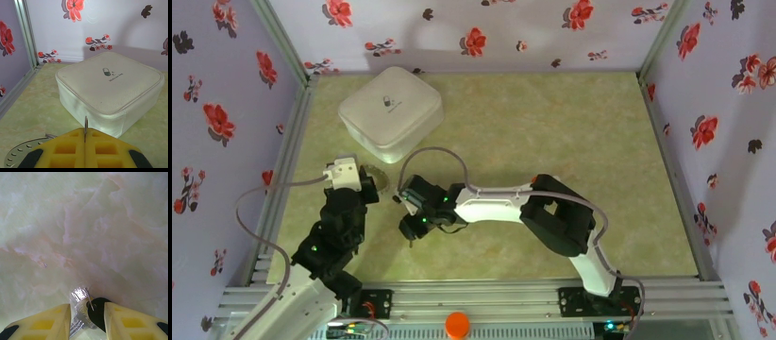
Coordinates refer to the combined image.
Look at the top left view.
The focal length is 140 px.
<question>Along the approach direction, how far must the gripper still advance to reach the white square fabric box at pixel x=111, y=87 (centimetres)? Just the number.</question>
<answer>22.3</answer>
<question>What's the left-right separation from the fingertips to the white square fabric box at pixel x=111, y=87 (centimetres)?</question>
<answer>right: 6.3</answer>
